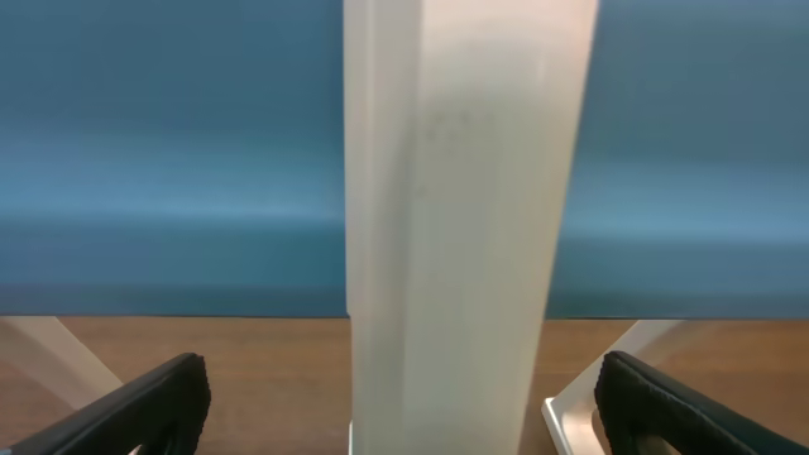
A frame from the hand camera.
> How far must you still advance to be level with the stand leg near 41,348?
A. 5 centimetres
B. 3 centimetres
A.
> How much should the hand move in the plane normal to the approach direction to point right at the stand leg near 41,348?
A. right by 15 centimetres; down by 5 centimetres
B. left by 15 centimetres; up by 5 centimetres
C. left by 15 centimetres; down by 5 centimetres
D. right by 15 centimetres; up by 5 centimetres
C.
